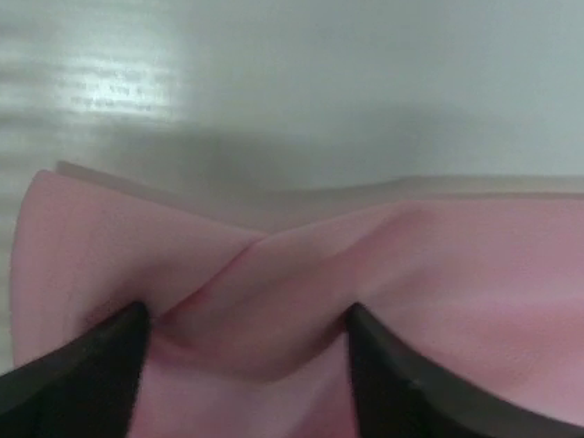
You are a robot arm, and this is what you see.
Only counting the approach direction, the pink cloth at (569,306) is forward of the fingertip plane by 1.7 cm.
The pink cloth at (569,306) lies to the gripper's right.
